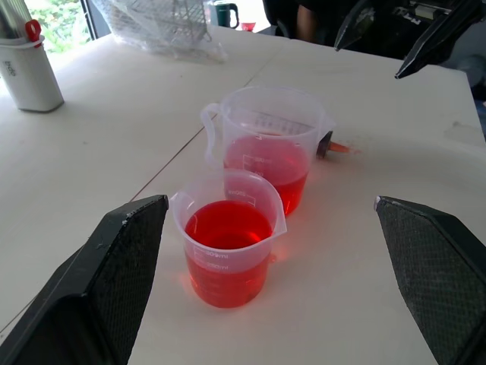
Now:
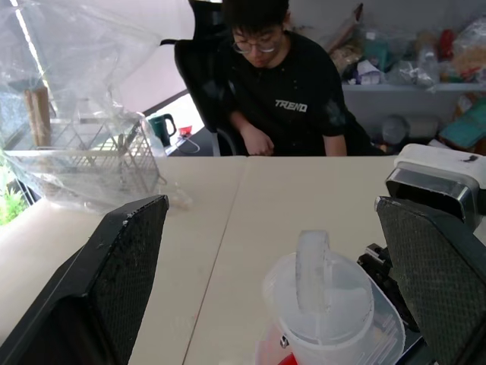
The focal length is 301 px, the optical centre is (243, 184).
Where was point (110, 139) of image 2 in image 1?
out of view
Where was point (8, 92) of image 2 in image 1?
out of view
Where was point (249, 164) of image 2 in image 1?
[288, 45]
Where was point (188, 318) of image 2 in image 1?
[198, 122]
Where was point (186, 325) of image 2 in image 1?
[196, 124]
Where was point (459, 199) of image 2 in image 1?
out of view
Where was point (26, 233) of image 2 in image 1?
[94, 54]
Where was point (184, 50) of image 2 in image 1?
out of view
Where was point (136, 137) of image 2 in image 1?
out of view
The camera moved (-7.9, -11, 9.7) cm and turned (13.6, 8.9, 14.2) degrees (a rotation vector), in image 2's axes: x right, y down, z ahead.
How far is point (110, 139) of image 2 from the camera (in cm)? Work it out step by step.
In image 1: out of view, so can't triangulate
Estimated depth ~ 42.9 cm
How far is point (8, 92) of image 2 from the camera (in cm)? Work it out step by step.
In image 1: out of view, so can't triangulate
Estimated depth ~ 40.4 cm
